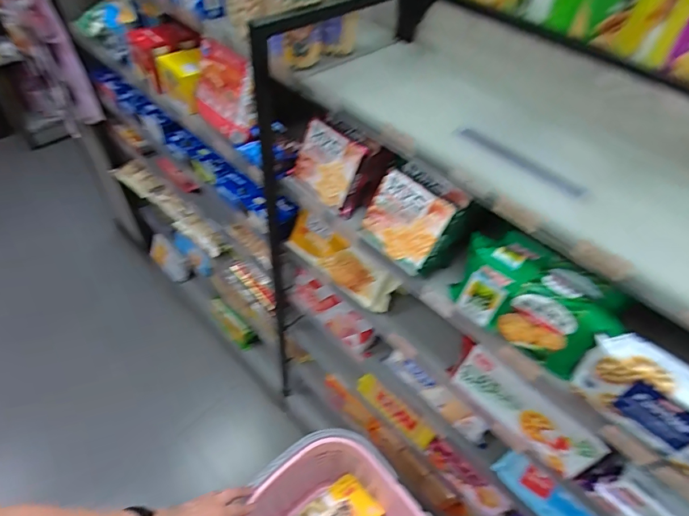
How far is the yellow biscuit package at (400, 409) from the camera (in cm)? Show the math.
Opposite edges: (359, 377), (430, 442)
True span: about 22.3 cm
Span in pixels = sqrt((430 - 359)^2 + (442 - 377)^2) = 96 px
Focal length: about 430 px
Depth = focal length * true span / span in pixels = 430 * 22.3 / 96 = 99.9 cm
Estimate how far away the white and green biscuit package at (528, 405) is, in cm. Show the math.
Opposite edges: (460, 363), (590, 465)
True span: about 25.5 cm
Span in pixels = sqrt((590 - 460)^2 + (465 - 363)^2) = 165 px
Depth = focal length * true span / span in pixels = 430 * 25.5 / 165 = 66.5 cm
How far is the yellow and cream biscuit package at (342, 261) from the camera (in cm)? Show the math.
Opposite edges: (294, 224), (391, 300)
True span: about 23.4 cm
Span in pixels = sqrt((391 - 294)^2 + (300 - 224)^2) = 123 px
Depth = focal length * true span / span in pixels = 430 * 23.4 / 123 = 81.8 cm
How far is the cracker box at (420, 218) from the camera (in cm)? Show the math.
Opposite edges: (382, 178), (465, 237)
True span: about 15.3 cm
Span in pixels = sqrt((465 - 382)^2 + (237 - 178)^2) = 102 px
Depth = focal length * true span / span in pixels = 430 * 15.3 / 102 = 64.5 cm
